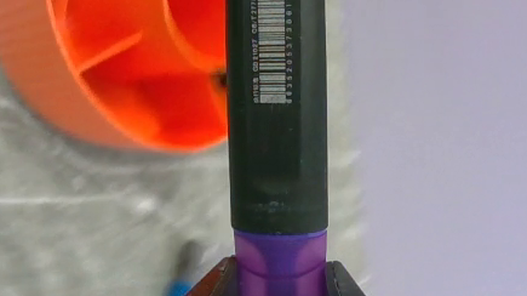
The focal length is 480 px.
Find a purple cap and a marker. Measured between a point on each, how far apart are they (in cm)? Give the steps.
Purple cap: at (281, 268), depth ≈ 13.1 cm
Marker: at (276, 1), depth ≈ 11.5 cm
Offset in the image plane ≈ 6.7 cm
Depth offset = 13.1 − 11.5 = 1.6 cm
Distance = √(offset in the image plane² + depth offset²) = √(6.7² + 1.6²) = 6.9 cm
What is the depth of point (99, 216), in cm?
33.8
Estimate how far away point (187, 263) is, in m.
0.399
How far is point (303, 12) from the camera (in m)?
0.116
